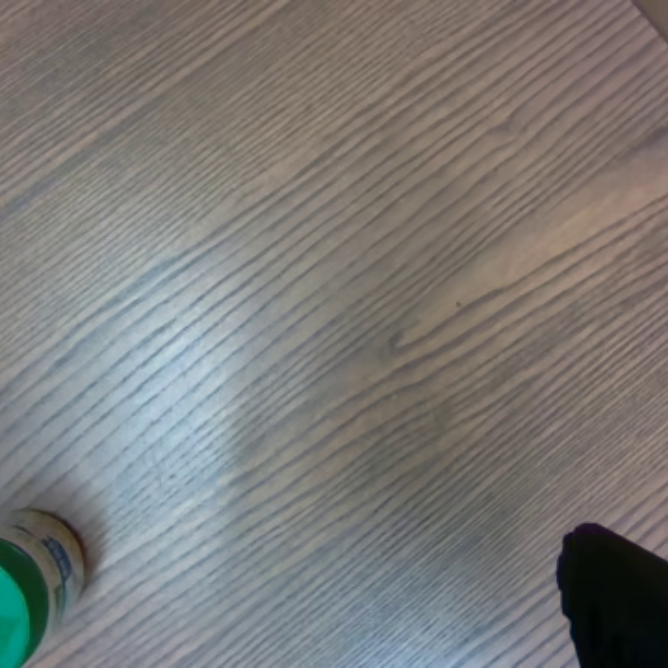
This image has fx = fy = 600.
Are the gripper fingertips closer than 100mm to the green-lidded jar at (x=21, y=563)?
Options: Yes | No
=> No
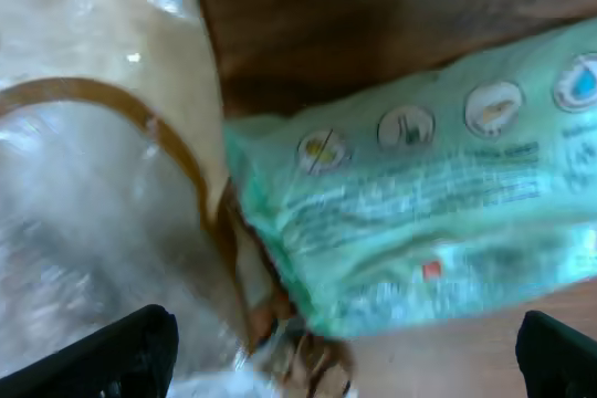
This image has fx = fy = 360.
Are the gripper fingertips closer than 23mm to the pale green packet at (x=450, y=192)?
Options: Yes | No
=> No
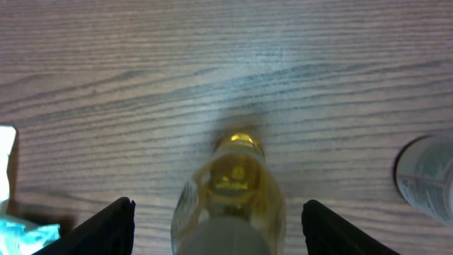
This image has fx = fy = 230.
Are the gripper fingertips closer than 70mm to the bottle at (x=423, y=172)?
Options: Yes | No
=> No
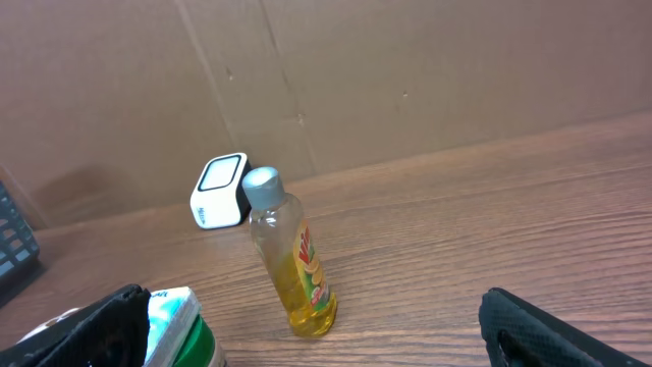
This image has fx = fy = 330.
Are the gripper fingertips closer than 400mm to the yellow bottle at (x=281, y=238)?
Options: No | Yes
=> Yes
